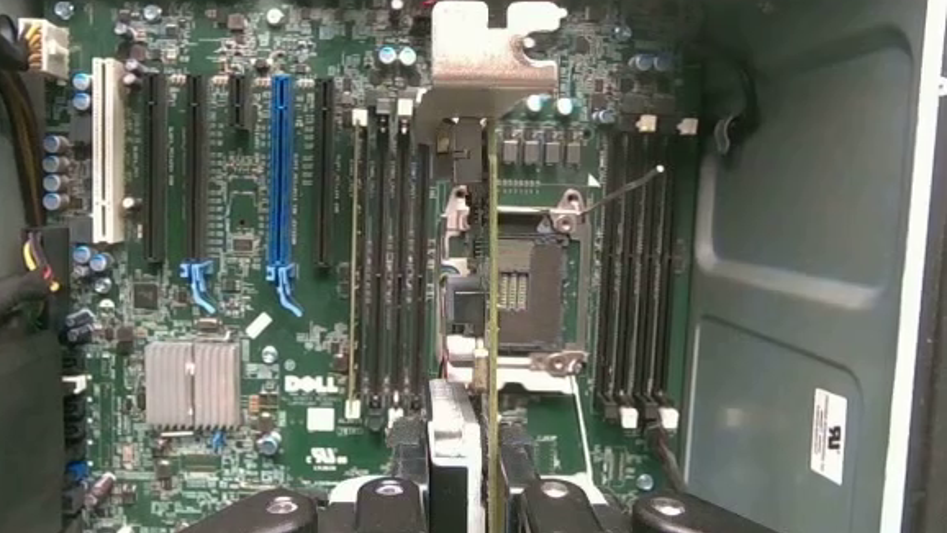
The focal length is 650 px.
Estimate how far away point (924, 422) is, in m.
0.18
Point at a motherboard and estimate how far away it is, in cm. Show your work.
Pixel: (279, 263)
Edges: (73, 268), (689, 251)
Size in pixels = sqrt((689 - 73)^2 + (268 - 251)^2) = 616 px
Physical size: about 30.2 cm
Distance = focal length * physical size / size in pixels = 650 * 30.2 / 616 = 31.9 cm
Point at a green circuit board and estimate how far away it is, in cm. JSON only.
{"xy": [177, 474], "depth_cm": 32.2}
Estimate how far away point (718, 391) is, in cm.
30.2
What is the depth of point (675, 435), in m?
0.33
